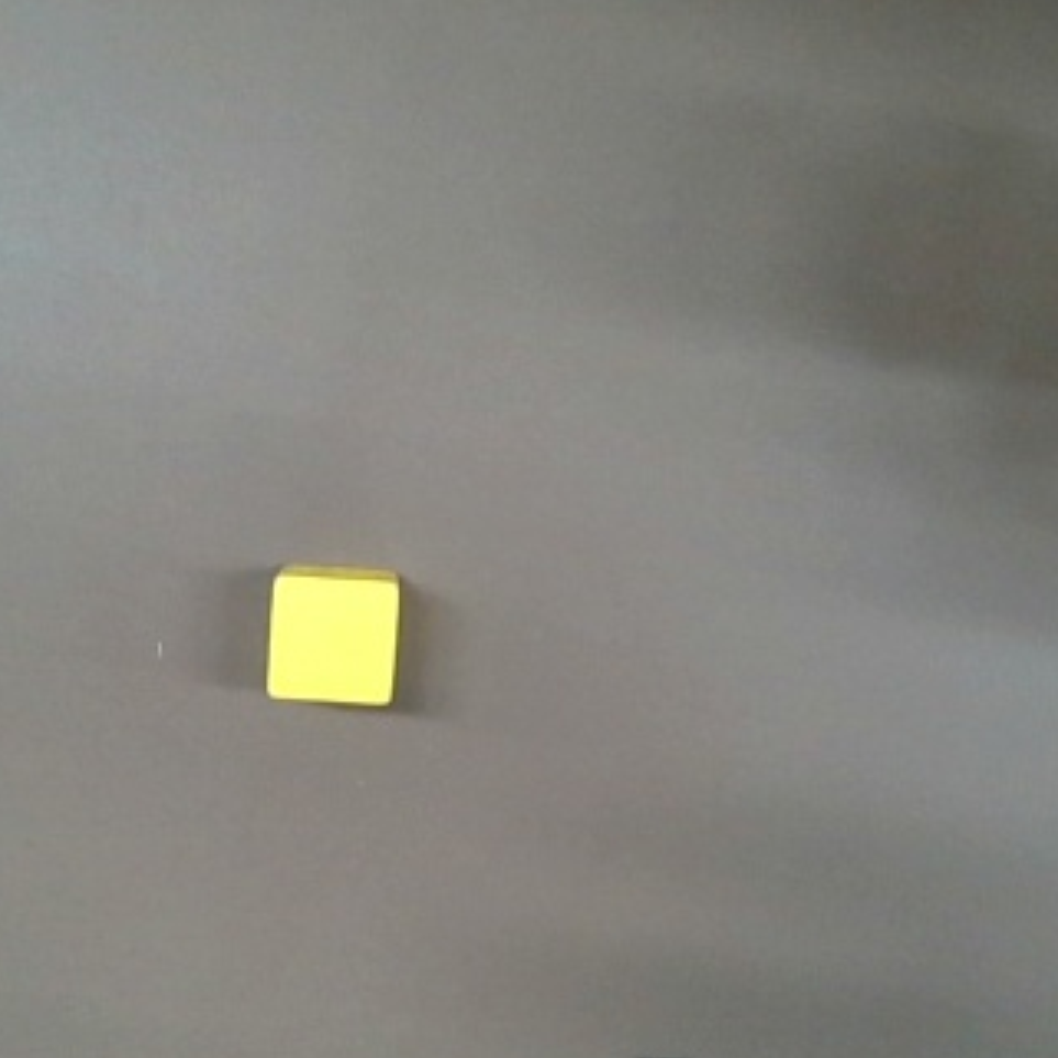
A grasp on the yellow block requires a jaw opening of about 50 mm.
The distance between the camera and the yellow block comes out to 501 mm.
